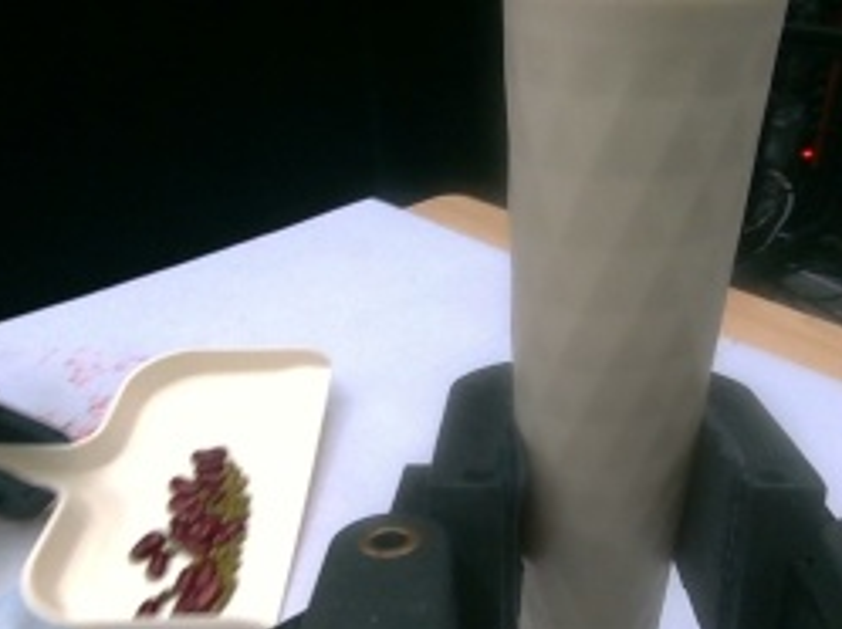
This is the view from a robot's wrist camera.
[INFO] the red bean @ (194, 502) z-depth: 35.5 centimetres
